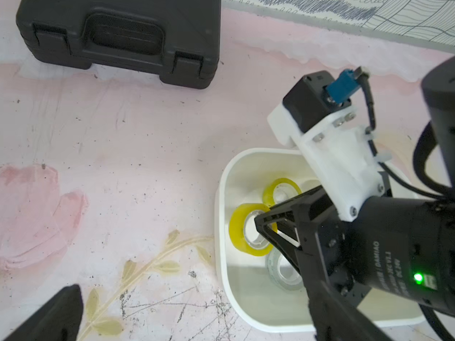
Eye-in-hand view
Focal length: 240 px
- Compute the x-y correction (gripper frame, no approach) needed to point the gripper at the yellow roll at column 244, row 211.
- right 2 inches / down 4 inches
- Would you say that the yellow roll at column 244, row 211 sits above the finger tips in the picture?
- yes
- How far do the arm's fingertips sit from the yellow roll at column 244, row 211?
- roughly 8 inches
